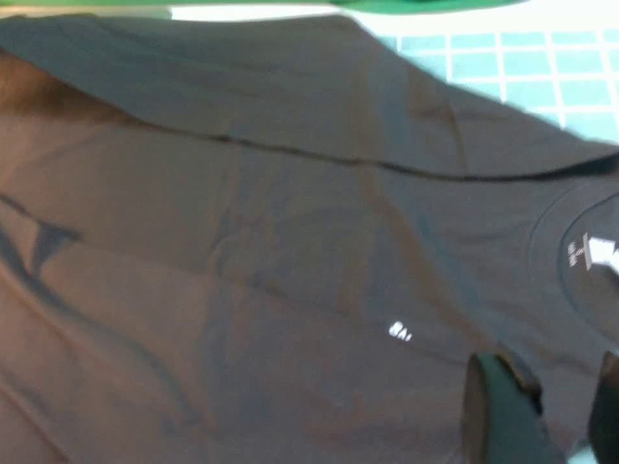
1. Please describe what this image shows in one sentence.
A dark shirt with a small white logo lies spread over a light blue surface with a white grid, with the dark tips of a gripper visible at the lower right.
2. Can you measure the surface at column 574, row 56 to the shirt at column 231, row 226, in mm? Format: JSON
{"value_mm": 363}
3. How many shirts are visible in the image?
One shirt.
